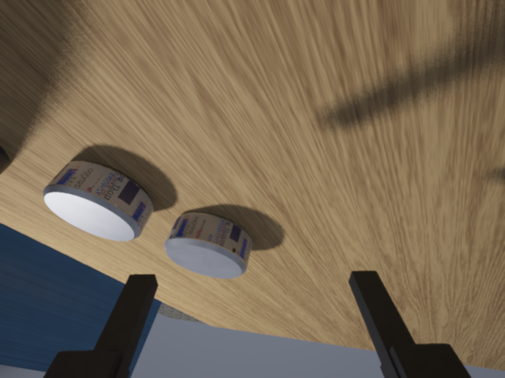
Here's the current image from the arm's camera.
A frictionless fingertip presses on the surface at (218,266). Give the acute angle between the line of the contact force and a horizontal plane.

~90°

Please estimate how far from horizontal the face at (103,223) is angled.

~0°

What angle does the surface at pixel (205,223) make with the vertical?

~0°

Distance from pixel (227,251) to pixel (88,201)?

~11.7 centimeters

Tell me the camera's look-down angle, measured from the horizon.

~37°

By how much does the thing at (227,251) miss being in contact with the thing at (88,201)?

~2.3 centimeters

